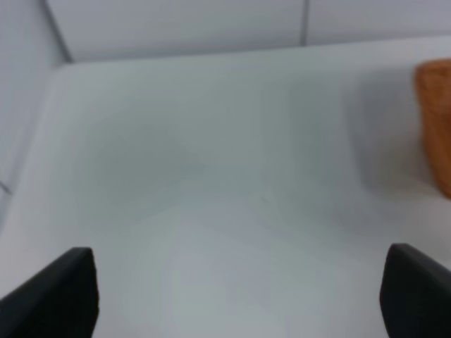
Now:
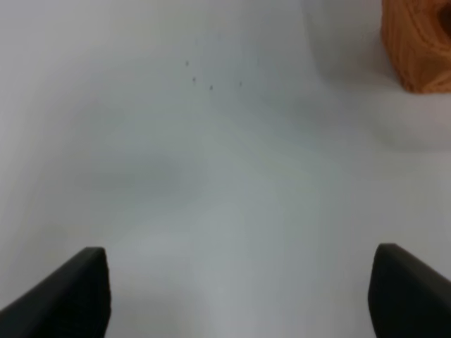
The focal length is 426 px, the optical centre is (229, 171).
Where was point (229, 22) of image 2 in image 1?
[281, 134]
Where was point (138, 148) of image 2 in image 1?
[208, 266]
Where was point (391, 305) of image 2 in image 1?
on the gripper
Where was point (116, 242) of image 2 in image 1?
out of view
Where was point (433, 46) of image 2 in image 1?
out of view
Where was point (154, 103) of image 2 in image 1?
[220, 219]
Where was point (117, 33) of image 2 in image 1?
[184, 151]
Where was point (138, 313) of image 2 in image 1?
out of view
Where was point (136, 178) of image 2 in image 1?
[208, 296]
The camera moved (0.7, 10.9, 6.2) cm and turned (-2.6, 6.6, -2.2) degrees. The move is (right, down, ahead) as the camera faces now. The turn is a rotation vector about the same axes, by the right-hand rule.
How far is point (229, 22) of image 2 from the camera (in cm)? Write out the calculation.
Match in image 1: (281, 134)
Lens distortion: small
With the camera's turn undone = (281, 134) rotated by (2.6, -6.6, 2.2) degrees = (234, 116)
Shift in y = 116 − 22 = 94 px
Pixels from centre = 116 − 171 = -55 px
Depth = (focal length × move down − pixels from centre × move ahead) / shift = (426 × 10.9 − (-55) × 6.2) / 94 = (4643.4 − (-341)) / 94 = 4984.4 / 94 = 53.0 cm
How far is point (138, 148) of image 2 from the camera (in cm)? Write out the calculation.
Match in image 1: (208, 266)
Lens distortion: small
With the camera's turn undone = (208, 266) rotated by (2.6, -6.6, 2.2) degrees = (155, 245)
Shift in y = 245 − 148 = 97 px
Pixels from centre = 245 − 171 = 74 px
Depth = (focal length × move down − pixels from centre × move ahead) / shift = (426 × 10.9 − 74 × 6.2) / 97 = (4643.4 − 458.8) / 97 = 4184.6 / 97 = 43.1 cm
